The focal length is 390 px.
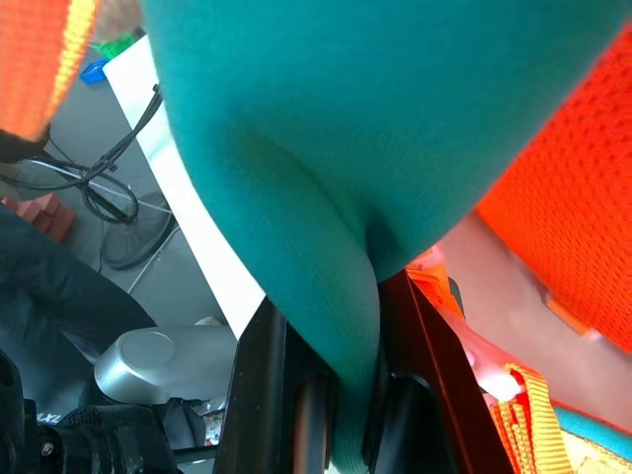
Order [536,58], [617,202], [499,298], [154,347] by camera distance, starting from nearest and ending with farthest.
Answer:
[536,58]
[617,202]
[499,298]
[154,347]

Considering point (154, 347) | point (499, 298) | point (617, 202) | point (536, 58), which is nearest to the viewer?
point (536, 58)

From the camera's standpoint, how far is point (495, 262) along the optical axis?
239 millimetres

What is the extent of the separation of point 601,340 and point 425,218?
192 mm

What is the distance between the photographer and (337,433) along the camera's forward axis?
6.6cm

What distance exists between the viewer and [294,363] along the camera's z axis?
2.30 inches

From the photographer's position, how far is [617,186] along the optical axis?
0.123 m

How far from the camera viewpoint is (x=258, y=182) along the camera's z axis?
53mm

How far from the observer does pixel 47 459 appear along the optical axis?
0.736 feet

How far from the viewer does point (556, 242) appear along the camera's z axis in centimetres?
17.1

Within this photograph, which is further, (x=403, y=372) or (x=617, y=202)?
(x=617, y=202)

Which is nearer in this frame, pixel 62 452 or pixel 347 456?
pixel 347 456

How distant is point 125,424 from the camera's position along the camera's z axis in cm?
28.9

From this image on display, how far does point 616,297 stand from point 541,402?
5.8cm

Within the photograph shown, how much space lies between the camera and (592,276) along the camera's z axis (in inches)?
6.37

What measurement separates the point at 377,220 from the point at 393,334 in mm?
18

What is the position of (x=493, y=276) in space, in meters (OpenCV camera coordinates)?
(0.110, 0.024, 0.235)

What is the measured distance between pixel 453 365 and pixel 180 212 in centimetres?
32.5

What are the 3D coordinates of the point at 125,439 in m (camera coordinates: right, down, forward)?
(-0.131, 0.143, 0.273)

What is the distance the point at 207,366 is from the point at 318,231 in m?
0.475

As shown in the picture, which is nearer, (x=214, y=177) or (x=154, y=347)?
(x=214, y=177)

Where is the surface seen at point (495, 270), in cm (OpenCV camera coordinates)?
(11.2, 2.0, 23.7)

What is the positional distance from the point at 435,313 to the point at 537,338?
0.178m
